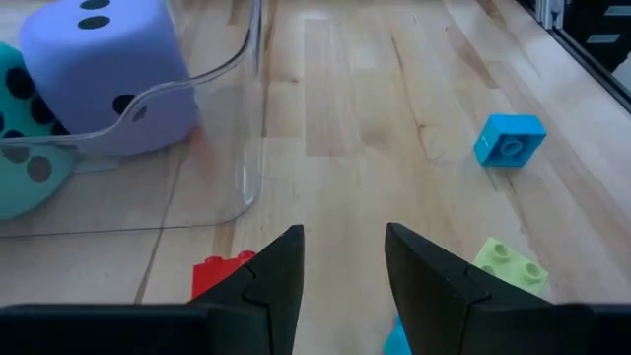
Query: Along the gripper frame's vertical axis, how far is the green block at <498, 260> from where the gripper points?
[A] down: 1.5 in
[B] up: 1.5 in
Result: [A] down: 1.5 in
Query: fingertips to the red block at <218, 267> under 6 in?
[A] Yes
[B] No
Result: [A] Yes
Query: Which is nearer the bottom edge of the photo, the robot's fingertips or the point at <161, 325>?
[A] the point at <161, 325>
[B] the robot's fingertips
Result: [A] the point at <161, 325>
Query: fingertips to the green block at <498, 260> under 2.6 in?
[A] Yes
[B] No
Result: [B] No
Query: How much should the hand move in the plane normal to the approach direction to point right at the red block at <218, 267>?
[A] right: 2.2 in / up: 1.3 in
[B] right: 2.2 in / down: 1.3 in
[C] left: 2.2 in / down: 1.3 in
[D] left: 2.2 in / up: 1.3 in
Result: [C] left: 2.2 in / down: 1.3 in
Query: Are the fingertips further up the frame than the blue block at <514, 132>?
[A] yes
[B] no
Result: [B] no
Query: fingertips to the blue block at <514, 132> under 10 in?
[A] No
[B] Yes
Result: [B] Yes
